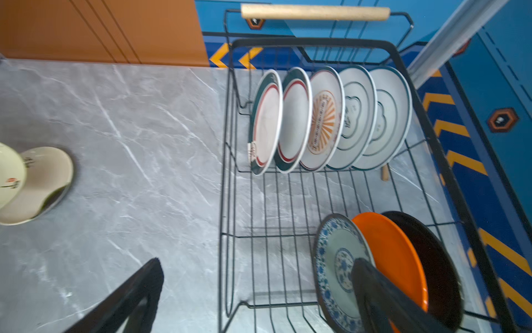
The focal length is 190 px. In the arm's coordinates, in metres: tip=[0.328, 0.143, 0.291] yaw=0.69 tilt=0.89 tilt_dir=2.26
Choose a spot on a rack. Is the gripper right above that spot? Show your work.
Rack: pixel (274, 207)
Where the gripper would land: (258, 256)
Error right in the picture ≈ 0.034 m
Error up in the picture ≈ 0.084 m
Picture right, in the arm's axes = (cos(yaw), sin(yaw)) = (cos(0.69), sin(0.69)) = (0.771, 0.637)
Picture up, in the arm's axes = (-sin(yaw), cos(yaw)) = (-0.637, 0.771)
Move = error right · picture right + error up · picture up = 0.034 · (0.771, 0.637) + 0.084 · (-0.637, 0.771) = (-0.027, 0.086) m
Goal = tip + move = (0.328, 0.143) + (-0.027, 0.086) = (0.301, 0.229) m
Length of the move = √((-0.027)² + 0.086²) = 0.090 m
Lined up (within 0.02 m)? 0.090 ≥ 0.02, so no
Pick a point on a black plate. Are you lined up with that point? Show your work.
Black plate: pixel (446, 301)
Where the gripper would land: (258, 256)
Error right in the picture ≈ 0.220 m
Error up in the picture ≈ -0.045 m
Picture right, in the arm's axes = (cos(yaw), sin(yaw)) = (cos(0.69), sin(0.69)) = (0.771, 0.637)
Picture up, in the arm's axes = (-sin(yaw), cos(yaw)) = (-0.637, 0.771)
Move = error right · picture right + error up · picture up = 0.220 · (0.771, 0.637) + (-0.045) · (-0.637, 0.771) = (0.198, 0.105) m
Goal = tip + move = (0.328, 0.143) + (0.198, 0.105) = (0.526, 0.248) m
Length of the move = √(0.198² + 0.105²) = 0.224 m
Lined up (within 0.02 m)? 0.224 ≥ 0.02, so no
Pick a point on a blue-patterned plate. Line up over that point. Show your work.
Blue-patterned plate: pixel (340, 245)
Where the gripper would land: (258, 256)
Error right in the picture ≈ 0.132 m
Error up in the picture ≈ 0.013 m
Picture right, in the arm's axes = (cos(yaw), sin(yaw)) = (cos(0.69), sin(0.69)) = (0.771, 0.637)
Picture up, in the arm's axes = (-sin(yaw), cos(yaw)) = (-0.637, 0.771)
Move = error right · picture right + error up · picture up = 0.132 · (0.771, 0.637) + 0.013 · (-0.637, 0.771) = (0.093, 0.094) m
Goal = tip + move = (0.328, 0.143) + (0.093, 0.094) = (0.421, 0.237) m
Length of the move = √(0.093² + 0.094²) = 0.132 m
Lined up to begin with (within 0.02 m)? 0.132 ≥ 0.02, so no
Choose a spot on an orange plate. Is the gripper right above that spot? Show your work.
Orange plate: pixel (398, 262)
Where the gripper would land: (258, 256)
Error right in the picture ≈ 0.189 m
Error up in the picture ≈ -0.008 m
Picture right, in the arm's axes = (cos(yaw), sin(yaw)) = (cos(0.69), sin(0.69)) = (0.771, 0.637)
Picture up, in the arm's axes = (-sin(yaw), cos(yaw)) = (-0.637, 0.771)
Move = error right · picture right + error up · picture up = 0.189 · (0.771, 0.637) + (-0.008) · (-0.637, 0.771) = (0.151, 0.114) m
Goal = tip + move = (0.328, 0.143) + (0.151, 0.114) = (0.479, 0.257) m
Length of the move = √(0.151² + 0.114²) = 0.189 m
Lined up (within 0.02 m)? 0.189 ≥ 0.02, so no
